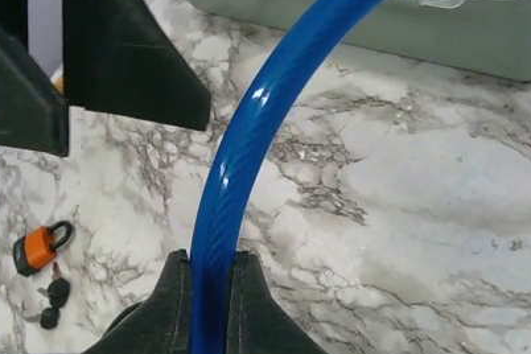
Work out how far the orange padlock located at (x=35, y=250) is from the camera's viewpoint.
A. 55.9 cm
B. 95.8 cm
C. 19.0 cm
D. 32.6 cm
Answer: A. 55.9 cm
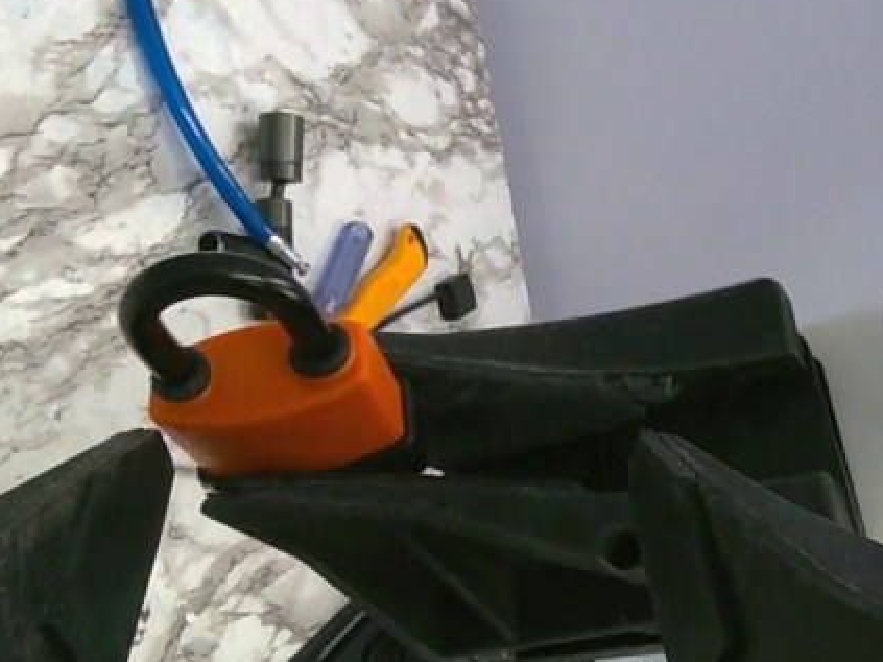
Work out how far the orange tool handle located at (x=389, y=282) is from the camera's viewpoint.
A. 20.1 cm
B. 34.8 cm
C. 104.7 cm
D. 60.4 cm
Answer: D. 60.4 cm
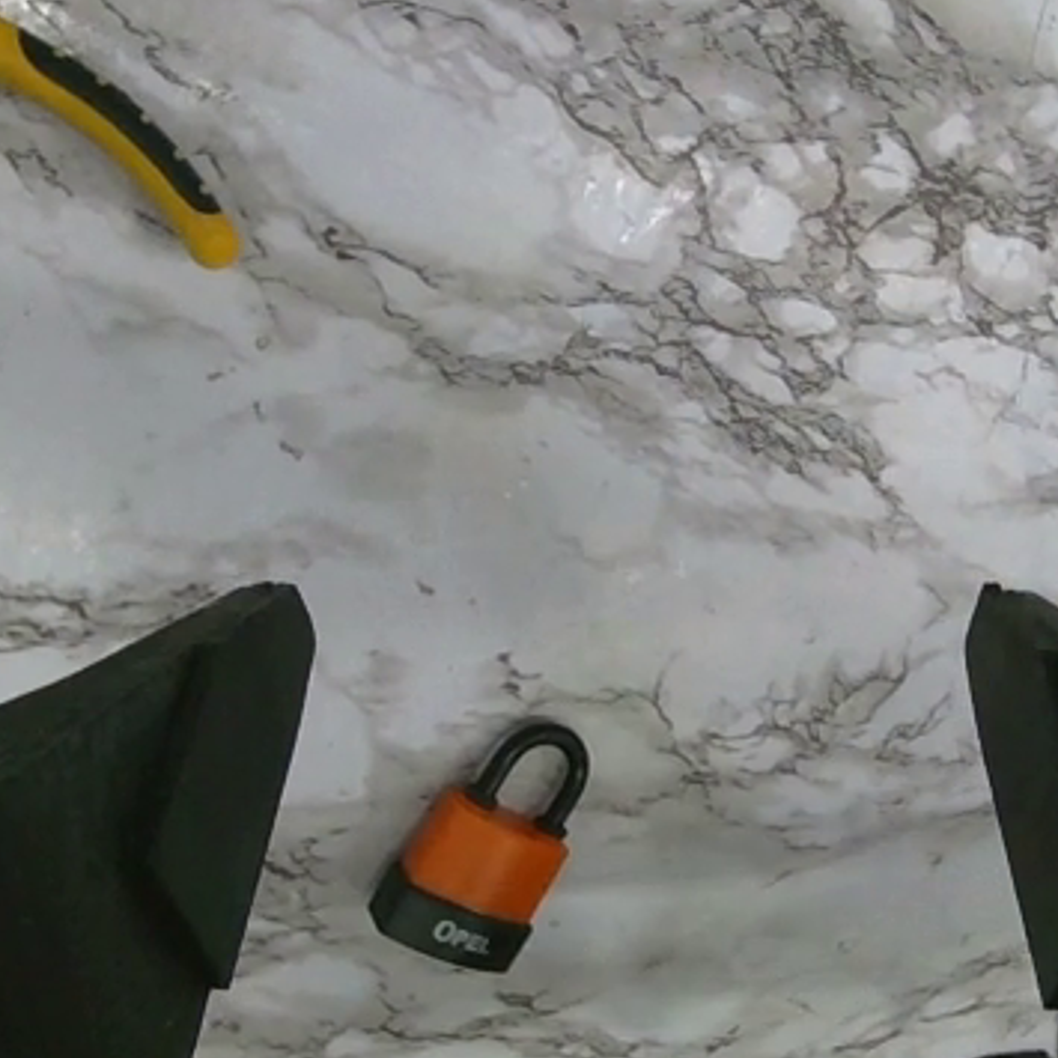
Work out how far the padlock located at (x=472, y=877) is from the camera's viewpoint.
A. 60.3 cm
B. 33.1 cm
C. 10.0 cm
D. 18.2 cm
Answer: B. 33.1 cm
